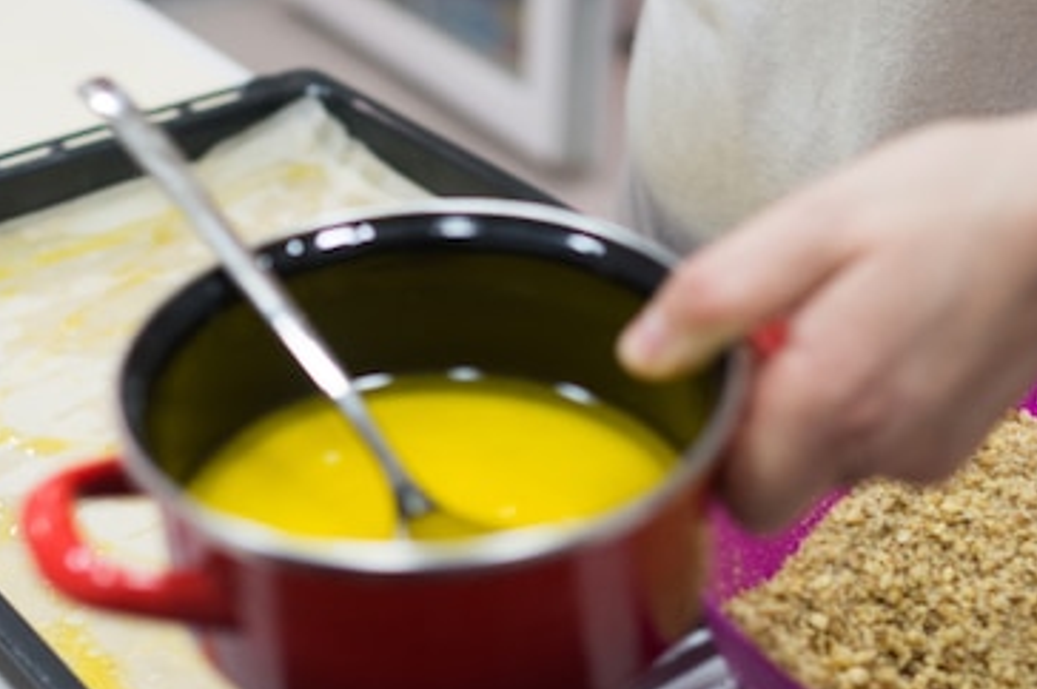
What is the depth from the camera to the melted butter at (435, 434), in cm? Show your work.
Opposite edges: (208, 461), (677, 461)
Real span across the view ≈ 13.9 cm
Apparent span = 677 − 208 = 469 px
Focal length ≈ 1870 px
Depth = focal length × real span ÷ apparent span = 1870 × 13.9 ÷ 469 = 55.4 cm
